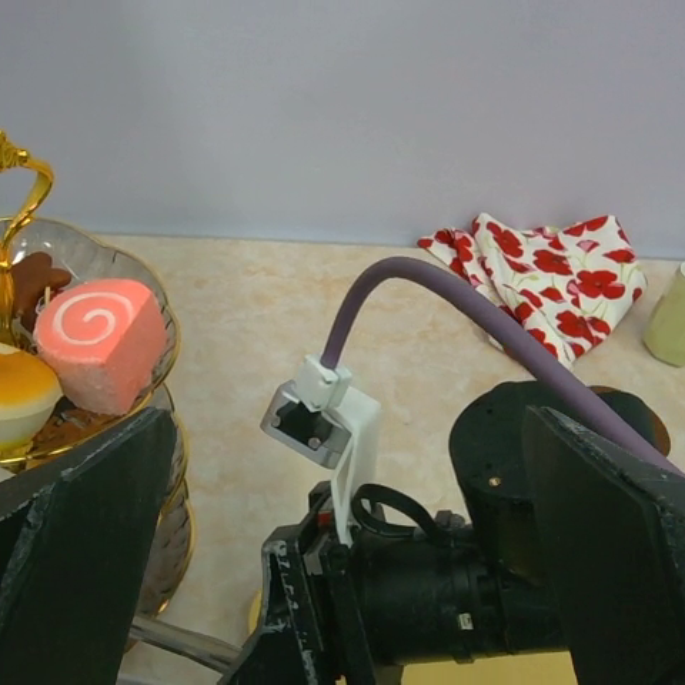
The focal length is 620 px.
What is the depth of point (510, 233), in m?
0.869
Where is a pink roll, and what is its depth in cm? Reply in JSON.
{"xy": [102, 331], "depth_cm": 26.9}
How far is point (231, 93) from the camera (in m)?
0.694
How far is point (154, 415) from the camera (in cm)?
13.7
